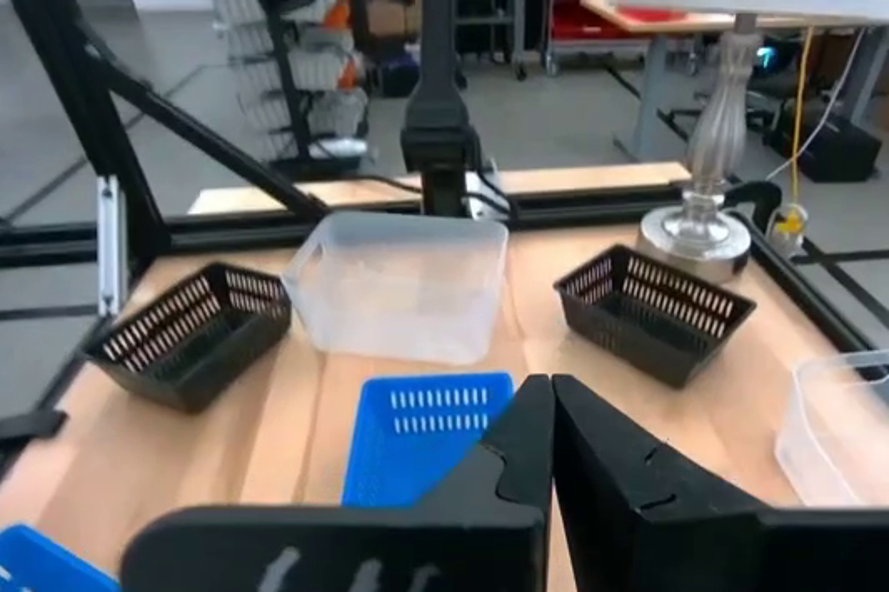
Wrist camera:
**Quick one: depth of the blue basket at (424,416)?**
426 mm.

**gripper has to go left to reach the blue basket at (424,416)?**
Yep.

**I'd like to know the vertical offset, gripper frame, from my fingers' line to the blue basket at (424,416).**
Down 178 mm.

